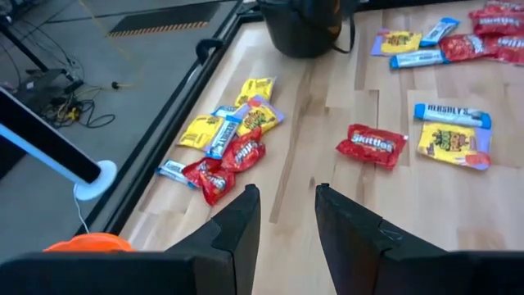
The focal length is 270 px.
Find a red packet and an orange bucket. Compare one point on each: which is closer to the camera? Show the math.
Red packet: pixel (372, 144), depth ≈ 37.9 cm
Orange bucket: pixel (97, 242), depth ≈ 25.0 cm
Compare the depths: 25.0 < 37.9
Answer: orange bucket
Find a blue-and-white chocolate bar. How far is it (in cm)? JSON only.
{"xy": [422, 57], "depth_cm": 46.6}
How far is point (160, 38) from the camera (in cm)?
282.6
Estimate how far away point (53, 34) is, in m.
3.73
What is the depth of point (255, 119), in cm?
47.0
